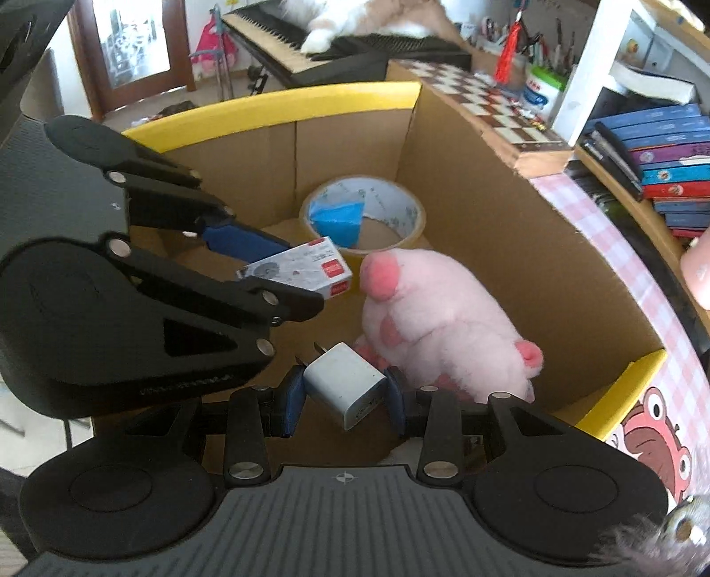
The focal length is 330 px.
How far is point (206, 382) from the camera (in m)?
0.08
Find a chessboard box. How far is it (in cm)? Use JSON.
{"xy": [533, 153], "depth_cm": 31.1}
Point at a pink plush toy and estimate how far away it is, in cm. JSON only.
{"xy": [432, 321], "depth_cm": 14.3}
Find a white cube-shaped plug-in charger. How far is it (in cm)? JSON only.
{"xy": [341, 379], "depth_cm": 12.6}
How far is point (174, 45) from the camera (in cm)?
164.8
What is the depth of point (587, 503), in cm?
3.8
